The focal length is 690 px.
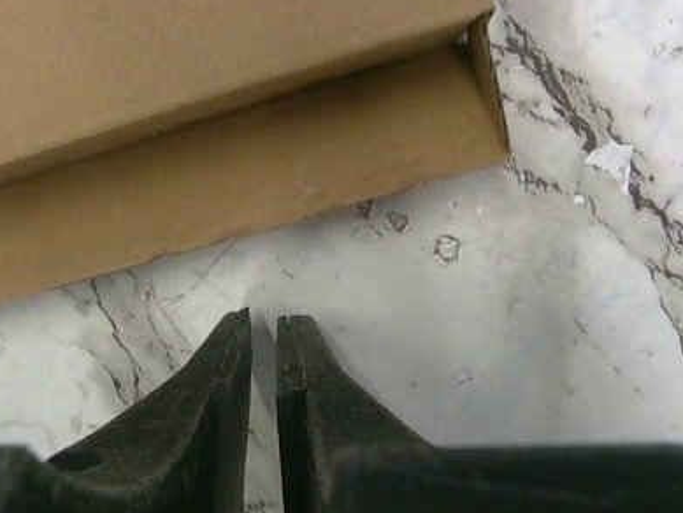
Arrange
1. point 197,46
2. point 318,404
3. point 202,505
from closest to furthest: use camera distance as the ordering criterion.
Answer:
point 202,505 → point 318,404 → point 197,46

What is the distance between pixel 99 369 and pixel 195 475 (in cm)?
10.0

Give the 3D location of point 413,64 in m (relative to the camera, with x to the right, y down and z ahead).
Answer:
(0.013, -0.036, 0.130)

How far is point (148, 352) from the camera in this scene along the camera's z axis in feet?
0.519

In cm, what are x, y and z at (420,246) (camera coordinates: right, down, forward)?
(1.7, -0.2, 14.9)

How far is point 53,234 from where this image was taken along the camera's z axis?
0.138 m

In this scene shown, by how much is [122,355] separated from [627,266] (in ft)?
0.370

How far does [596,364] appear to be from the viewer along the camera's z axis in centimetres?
15.0

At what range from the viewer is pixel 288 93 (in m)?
0.132

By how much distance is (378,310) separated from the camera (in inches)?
5.99

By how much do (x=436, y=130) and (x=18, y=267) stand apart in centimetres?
8.9

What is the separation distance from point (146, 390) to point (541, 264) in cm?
9.3

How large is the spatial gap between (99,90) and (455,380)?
0.095m

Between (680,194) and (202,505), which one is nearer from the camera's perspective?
(202,505)

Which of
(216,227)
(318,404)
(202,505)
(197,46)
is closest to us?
(202,505)

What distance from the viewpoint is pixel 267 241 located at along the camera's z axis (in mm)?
151

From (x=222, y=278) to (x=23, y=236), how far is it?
4.3 centimetres

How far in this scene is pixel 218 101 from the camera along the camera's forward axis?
4.68 inches

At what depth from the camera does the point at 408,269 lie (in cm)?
15.0

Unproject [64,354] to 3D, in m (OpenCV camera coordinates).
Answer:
(-0.066, 0.023, 0.160)

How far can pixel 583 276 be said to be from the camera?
147 mm

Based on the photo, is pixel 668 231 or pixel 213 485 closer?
pixel 213 485
